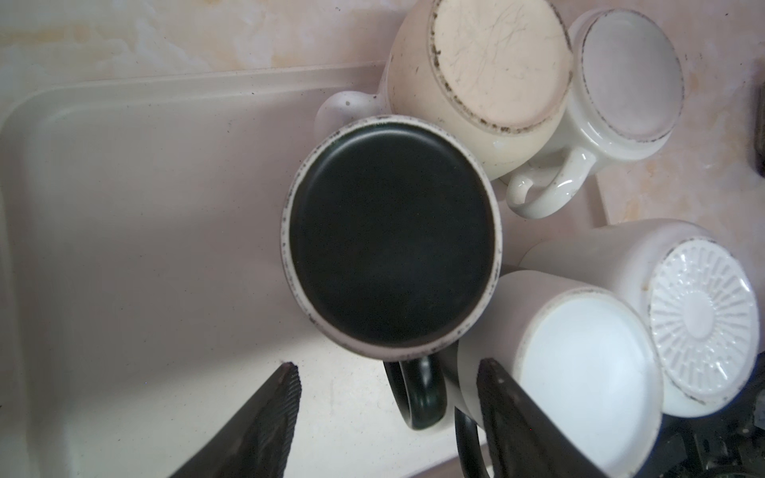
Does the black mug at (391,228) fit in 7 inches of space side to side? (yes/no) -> yes
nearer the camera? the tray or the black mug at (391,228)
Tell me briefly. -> Pretty sure it's the black mug.
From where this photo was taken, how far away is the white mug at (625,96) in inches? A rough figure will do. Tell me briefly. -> About 6 inches from the camera.
